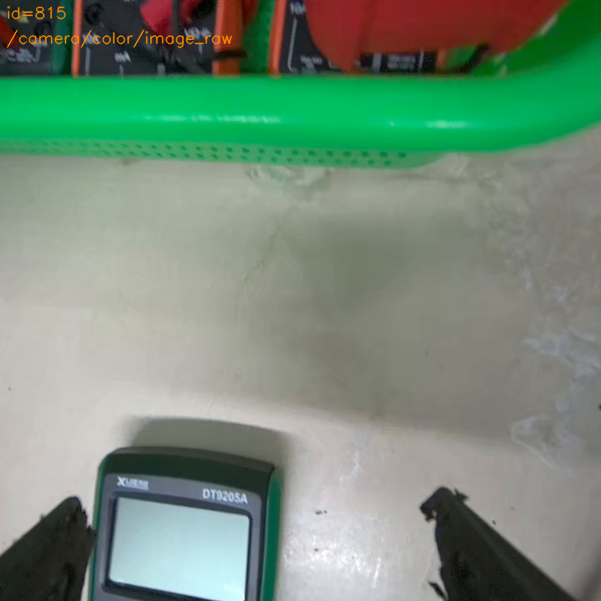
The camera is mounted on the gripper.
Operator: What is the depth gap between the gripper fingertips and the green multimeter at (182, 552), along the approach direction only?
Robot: About 0.034 meters
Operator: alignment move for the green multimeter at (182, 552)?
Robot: Left: 0.035 meters and down: 0.068 meters
